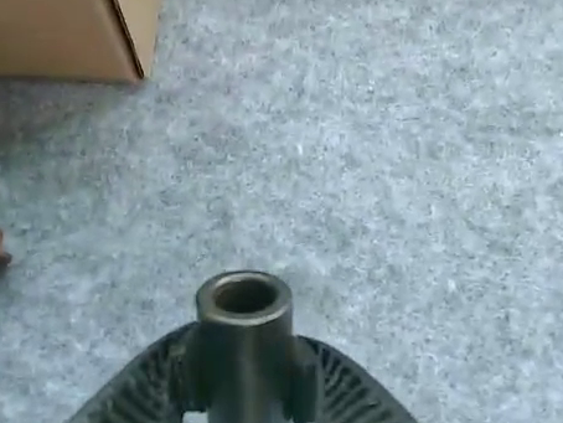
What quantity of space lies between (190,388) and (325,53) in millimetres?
126

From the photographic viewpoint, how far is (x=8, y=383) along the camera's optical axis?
0.155 m

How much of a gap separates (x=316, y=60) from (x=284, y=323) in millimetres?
114

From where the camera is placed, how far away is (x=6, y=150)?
181 mm

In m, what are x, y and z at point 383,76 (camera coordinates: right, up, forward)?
(0.034, 0.045, 0.191)

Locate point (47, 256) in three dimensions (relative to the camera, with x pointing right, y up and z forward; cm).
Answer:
(-6.8, -1.3, 16.8)

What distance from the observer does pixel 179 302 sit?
0.163 m

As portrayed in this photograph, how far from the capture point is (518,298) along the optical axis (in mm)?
164

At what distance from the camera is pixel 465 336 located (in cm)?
16.0

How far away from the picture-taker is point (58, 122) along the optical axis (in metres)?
0.184

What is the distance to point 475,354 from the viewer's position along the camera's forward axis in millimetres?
158

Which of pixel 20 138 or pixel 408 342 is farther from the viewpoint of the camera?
pixel 20 138

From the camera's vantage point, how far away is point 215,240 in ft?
0.556

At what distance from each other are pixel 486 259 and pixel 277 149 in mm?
73

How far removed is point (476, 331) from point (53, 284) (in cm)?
12.2

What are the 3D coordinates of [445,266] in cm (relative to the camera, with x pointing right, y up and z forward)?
(4.9, -1.6, 16.7)

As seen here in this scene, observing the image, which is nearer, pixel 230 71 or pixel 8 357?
pixel 8 357

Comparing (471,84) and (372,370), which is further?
(471,84)

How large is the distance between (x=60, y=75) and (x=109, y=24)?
0.033 metres

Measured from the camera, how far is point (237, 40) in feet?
0.644
